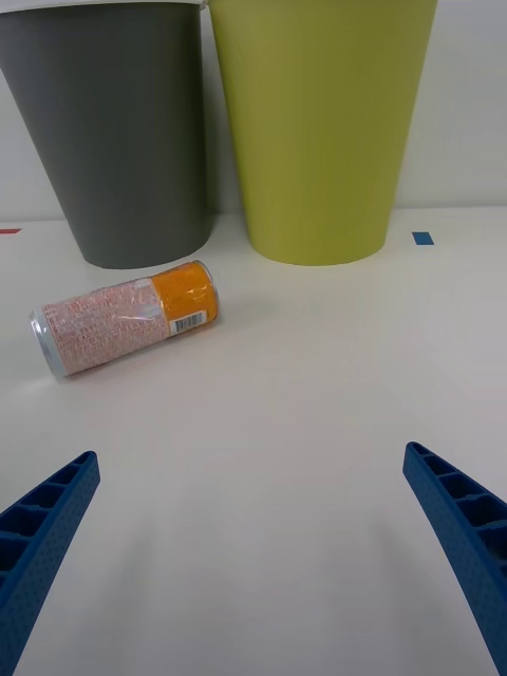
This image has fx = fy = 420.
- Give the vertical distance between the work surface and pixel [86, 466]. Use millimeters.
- Its height is 81 millimeters.
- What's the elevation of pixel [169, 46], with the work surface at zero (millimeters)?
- It's 198 millimeters up.
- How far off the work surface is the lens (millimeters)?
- The camera is at 194 millimeters.
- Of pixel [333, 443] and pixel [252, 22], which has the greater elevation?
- Pixel [252, 22] is higher.
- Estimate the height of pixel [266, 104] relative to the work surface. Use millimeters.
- It's 152 millimeters up.
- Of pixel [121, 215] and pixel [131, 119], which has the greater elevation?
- Pixel [131, 119] is higher.
